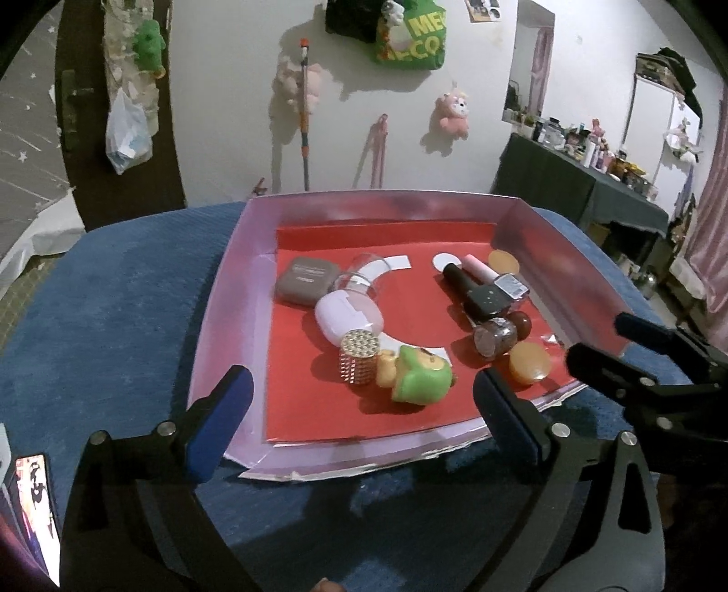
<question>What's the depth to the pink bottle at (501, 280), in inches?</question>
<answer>about 9.7 in</answer>
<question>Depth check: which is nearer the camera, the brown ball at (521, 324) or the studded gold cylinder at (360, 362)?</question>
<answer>the studded gold cylinder</answer>
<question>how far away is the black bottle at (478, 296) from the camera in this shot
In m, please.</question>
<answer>about 0.231 m</answer>
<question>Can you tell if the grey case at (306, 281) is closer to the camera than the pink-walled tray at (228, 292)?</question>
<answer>nope</answer>
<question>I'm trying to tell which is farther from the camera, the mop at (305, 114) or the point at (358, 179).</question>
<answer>the point at (358, 179)</answer>
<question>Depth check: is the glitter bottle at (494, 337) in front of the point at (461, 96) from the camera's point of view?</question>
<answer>yep</answer>
